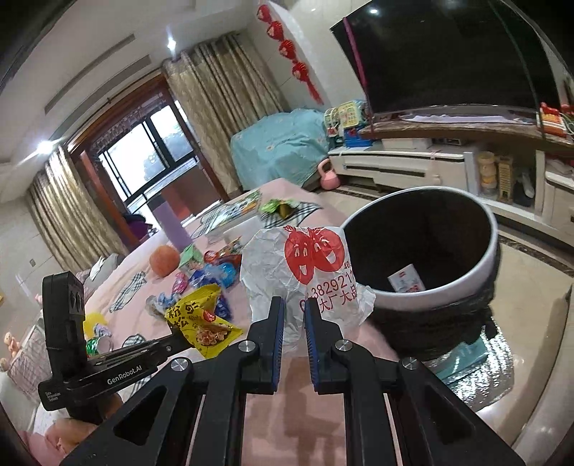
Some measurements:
Q: Which is closer: the spot at (249, 114), the white bag at (305, 269)? Tell me briefly.
A: the white bag at (305, 269)
Q: Let me know the depth of the spot at (257, 171). Give it in cm. No need to be exact. Tell me briefly.
A: About 195 cm from the camera.
Q: From this vantage point, how far off is the bin at (463, 287) in cm? No need to be exact. Tell me briefly.
A: Roughly 14 cm.
Q: Give the depth of the spot at (302, 405) relative to the camera. Give it in cm. No need to be exact. Answer in a sentence.
A: The depth is 15 cm.
Q: For the log: distance between the bin at (463, 287) and the white bag at (305, 269) in cm? No need to be exact. Tell me briefly.
A: About 13 cm, straight-line.
Q: Please give distance of the spot at (302, 405) from the spot at (137, 147). Give it in cm. No need to be exact. Tell me briefly.
A: Somewhere around 451 cm.
